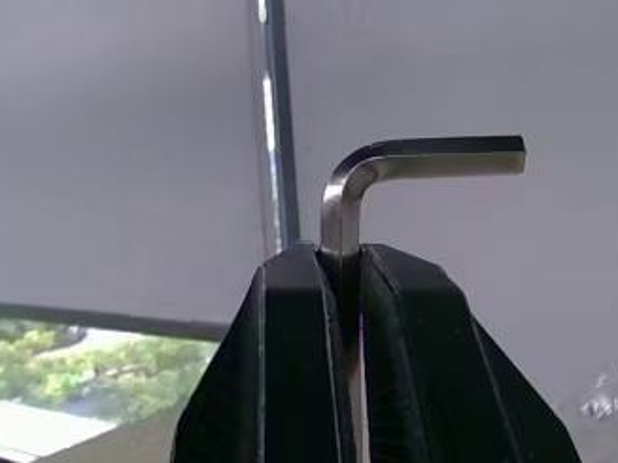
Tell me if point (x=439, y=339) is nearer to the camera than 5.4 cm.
Nope
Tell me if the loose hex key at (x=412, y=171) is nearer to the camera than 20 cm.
Yep
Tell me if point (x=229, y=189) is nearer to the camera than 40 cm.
Nope
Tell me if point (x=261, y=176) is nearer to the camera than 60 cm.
Nope
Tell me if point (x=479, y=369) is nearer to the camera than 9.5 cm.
Yep
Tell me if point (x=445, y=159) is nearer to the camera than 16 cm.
Yep
